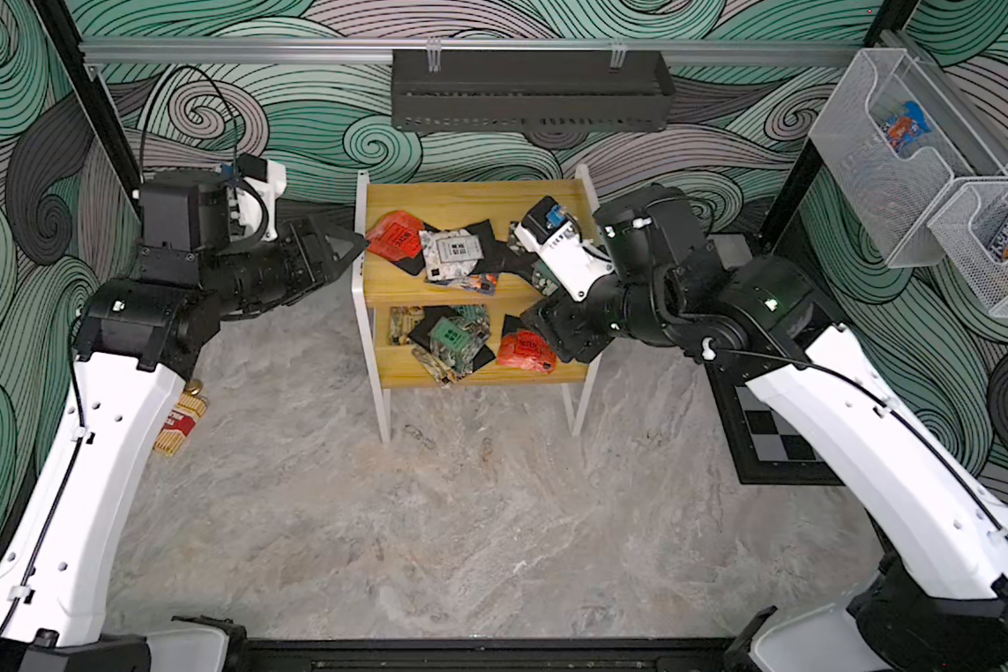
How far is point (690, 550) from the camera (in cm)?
86.2
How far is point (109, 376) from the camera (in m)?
0.445
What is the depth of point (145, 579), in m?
0.838
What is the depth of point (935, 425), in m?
0.869
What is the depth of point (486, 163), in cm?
115.6
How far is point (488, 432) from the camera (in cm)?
97.6
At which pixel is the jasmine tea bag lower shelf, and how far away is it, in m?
(451, 342), 0.864 m
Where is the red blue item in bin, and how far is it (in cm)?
(901, 130), 85.3 cm
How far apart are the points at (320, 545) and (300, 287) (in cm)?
43.6
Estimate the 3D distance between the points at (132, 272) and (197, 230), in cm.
5.9
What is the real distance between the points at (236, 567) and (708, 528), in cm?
63.7
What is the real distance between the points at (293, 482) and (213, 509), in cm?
11.3
